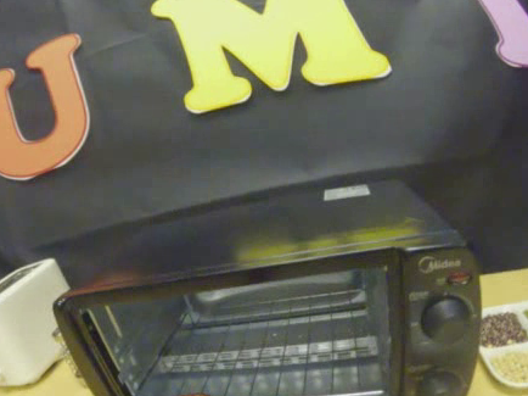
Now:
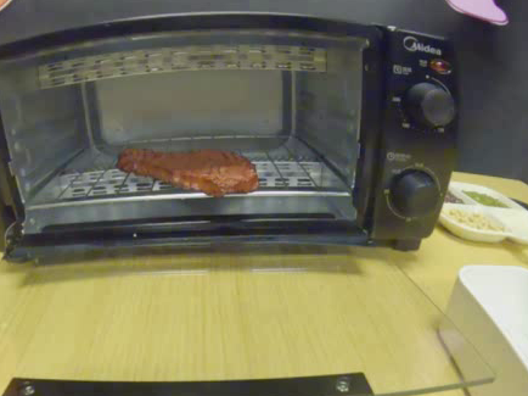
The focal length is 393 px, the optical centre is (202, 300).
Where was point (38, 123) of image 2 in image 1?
[135, 325]
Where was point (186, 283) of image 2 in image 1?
out of view
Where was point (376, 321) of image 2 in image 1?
out of view
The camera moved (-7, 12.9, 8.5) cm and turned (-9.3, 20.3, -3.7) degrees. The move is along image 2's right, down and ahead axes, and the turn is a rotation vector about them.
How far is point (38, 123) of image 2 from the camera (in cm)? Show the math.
In image 1: (135, 325)
Lens distortion: too large to triangulate
Depth ≈ 28.1 cm
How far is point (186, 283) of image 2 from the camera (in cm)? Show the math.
In image 1: out of view, so can't triangulate
Depth ≈ 26.2 cm
